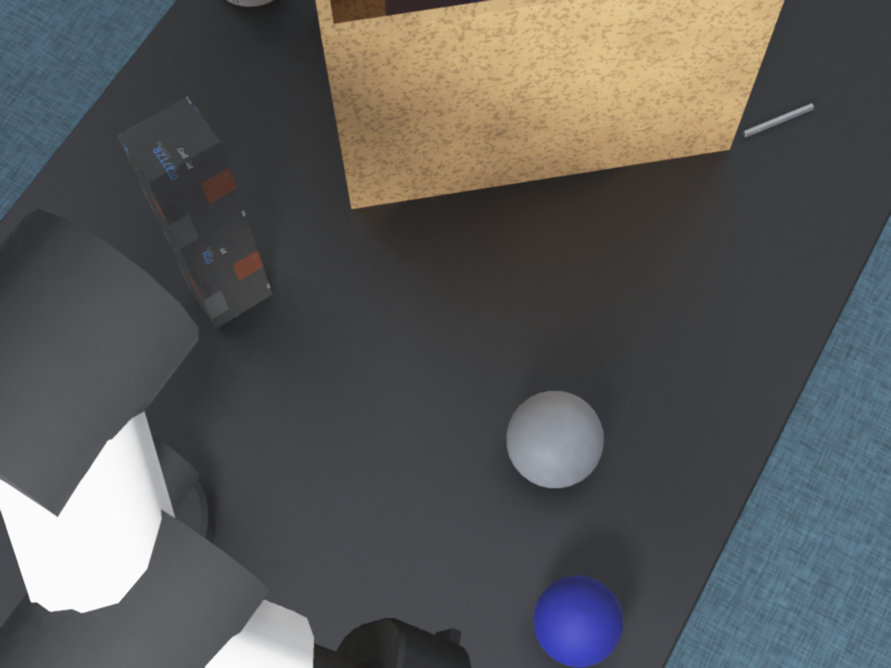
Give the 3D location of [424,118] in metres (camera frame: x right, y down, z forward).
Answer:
(-0.014, -0.150, 0.883)

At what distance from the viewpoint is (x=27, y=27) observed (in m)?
1.84

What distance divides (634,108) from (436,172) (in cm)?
15.3

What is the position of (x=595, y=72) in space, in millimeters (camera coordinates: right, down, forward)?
(102, -178, 867)

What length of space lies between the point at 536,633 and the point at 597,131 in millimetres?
366

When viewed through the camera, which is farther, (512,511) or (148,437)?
(512,511)

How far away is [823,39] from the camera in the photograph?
3.402 feet

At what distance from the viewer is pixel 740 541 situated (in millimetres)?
1535

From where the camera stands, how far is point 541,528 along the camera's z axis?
2.897 ft

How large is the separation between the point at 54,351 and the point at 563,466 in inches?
18.27

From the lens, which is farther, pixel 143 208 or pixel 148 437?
pixel 143 208

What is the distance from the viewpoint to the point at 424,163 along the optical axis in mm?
939

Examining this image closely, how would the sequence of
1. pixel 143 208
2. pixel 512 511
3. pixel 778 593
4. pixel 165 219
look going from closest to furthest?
1. pixel 165 219
2. pixel 512 511
3. pixel 143 208
4. pixel 778 593

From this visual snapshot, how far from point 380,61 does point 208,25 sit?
0.29 meters

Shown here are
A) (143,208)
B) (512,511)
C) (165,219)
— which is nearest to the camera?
(165,219)

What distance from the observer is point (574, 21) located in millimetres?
809

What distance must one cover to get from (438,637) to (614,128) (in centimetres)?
48.1

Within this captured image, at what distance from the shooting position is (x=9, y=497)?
1.521ft

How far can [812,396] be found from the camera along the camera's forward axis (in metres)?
1.60

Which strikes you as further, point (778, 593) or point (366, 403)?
point (778, 593)

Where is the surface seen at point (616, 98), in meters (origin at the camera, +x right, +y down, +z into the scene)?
(0.121, -0.167, 0.902)

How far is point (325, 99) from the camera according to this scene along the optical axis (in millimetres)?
1022

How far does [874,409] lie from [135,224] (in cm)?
100.9
